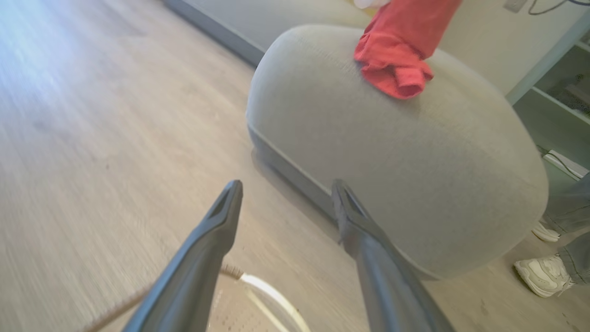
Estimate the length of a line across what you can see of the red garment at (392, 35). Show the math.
Real size ≈ 11.6 cm
Edge pixels: (367, 26), (433, 50)
Apparent size = √((433 − 367)² + (50 − 26)²) = 70 px
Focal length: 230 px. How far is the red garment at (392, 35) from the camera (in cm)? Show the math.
Depth = focal length × real size ÷ apparent size = 230 × 11.6 ÷ 70 = 38.1 cm
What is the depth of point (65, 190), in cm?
40.7
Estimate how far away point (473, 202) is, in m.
0.328
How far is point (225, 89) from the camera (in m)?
0.860
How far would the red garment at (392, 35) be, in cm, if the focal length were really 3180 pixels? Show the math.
Depth = focal length × real size ÷ apparent size = 3180 × 11.6 ÷ 70 = 527.0 cm
